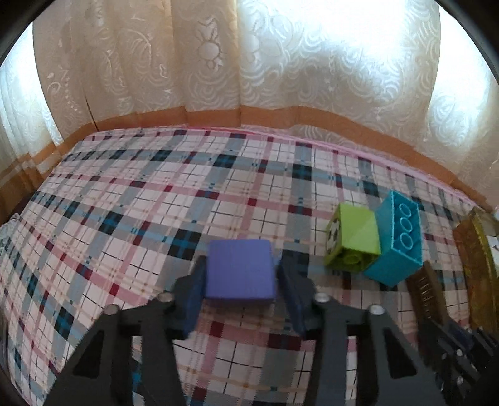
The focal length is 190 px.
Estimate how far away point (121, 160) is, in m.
0.21
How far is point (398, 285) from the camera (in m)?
0.11
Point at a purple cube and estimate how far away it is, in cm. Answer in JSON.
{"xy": [239, 272], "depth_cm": 10.4}
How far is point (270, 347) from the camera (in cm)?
9.3
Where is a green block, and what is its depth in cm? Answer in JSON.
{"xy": [352, 244], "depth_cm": 10.4}
